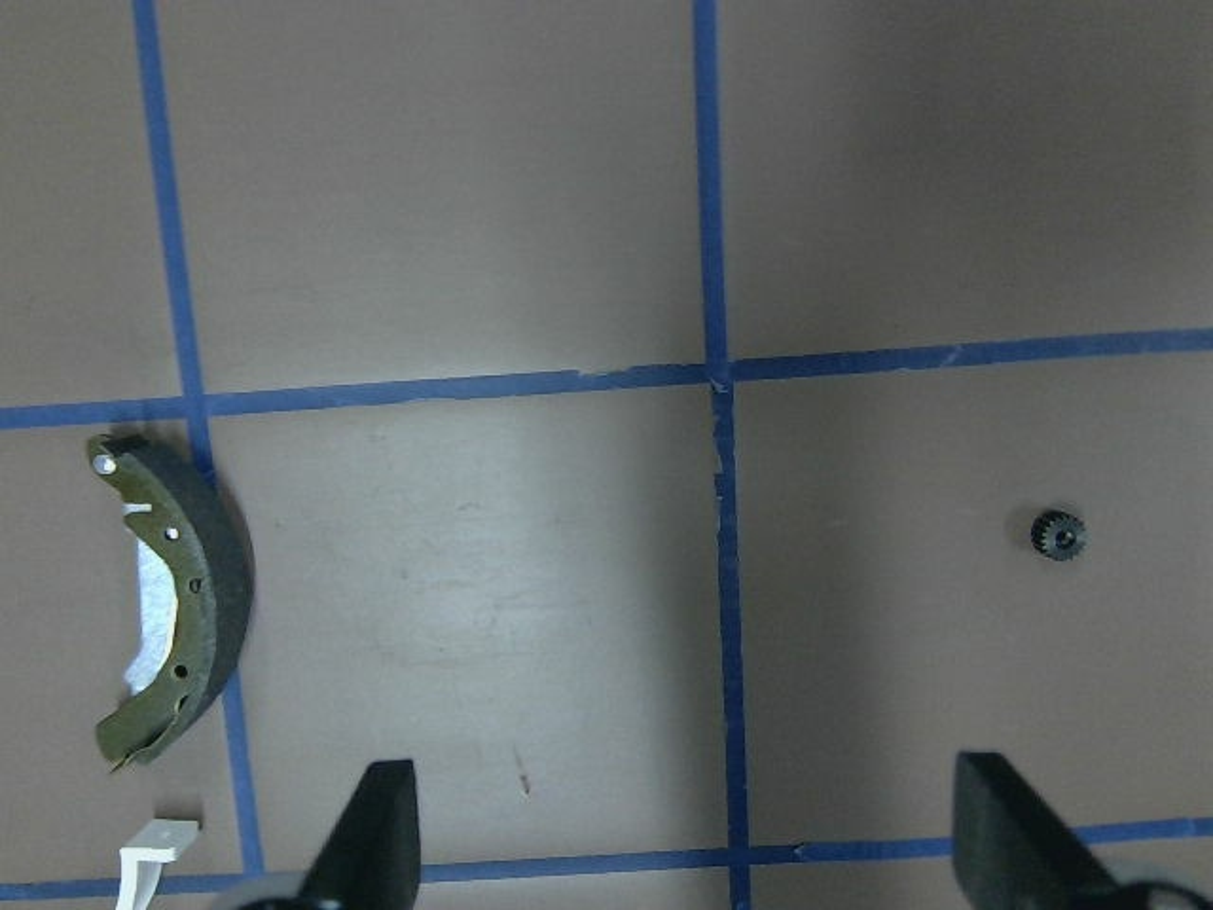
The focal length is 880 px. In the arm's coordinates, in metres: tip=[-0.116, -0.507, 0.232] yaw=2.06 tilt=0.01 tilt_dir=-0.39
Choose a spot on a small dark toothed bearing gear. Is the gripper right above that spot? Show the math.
Small dark toothed bearing gear: at (1058, 531)
Spot straight below the gripper: (646, 518)
Offset right in the image ≈ 0.188 m
Offset up in the image ≈ -0.009 m
Image right, in the arm's axes = (cos(yaw), sin(yaw)) = (cos(2.06), sin(2.06)) = (-0.470, 0.883)
Image up, in the arm's axes = (-sin(yaw), cos(yaw)) = (-0.883, -0.470)
Move = offset right * image right + offset up * image up = 0.188 * (-0.470, 0.883) + (-0.009) * (-0.883, -0.470) = (-0.080, 0.170) m
Goal = tip + move = (-0.116, -0.507) + (-0.080, 0.170) = (-0.196, -0.337) m
Length of the move = sqrt((-0.080)^2 + 0.170^2) = 0.188 m
Lined up (within 0.02 m)? 0.188 >= 0.02, so no
